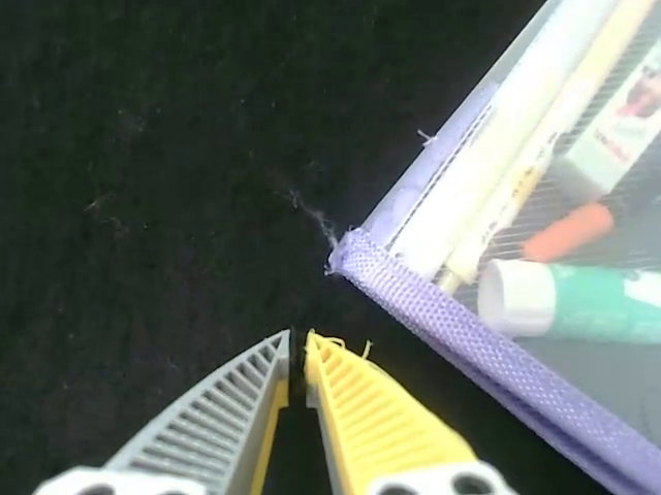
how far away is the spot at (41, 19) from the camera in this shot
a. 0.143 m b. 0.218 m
a. 0.143 m
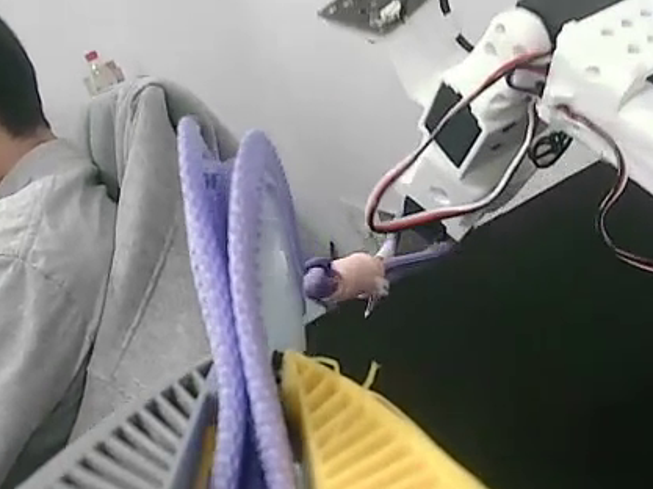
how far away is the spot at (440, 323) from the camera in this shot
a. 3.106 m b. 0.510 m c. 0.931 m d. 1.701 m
b. 0.510 m
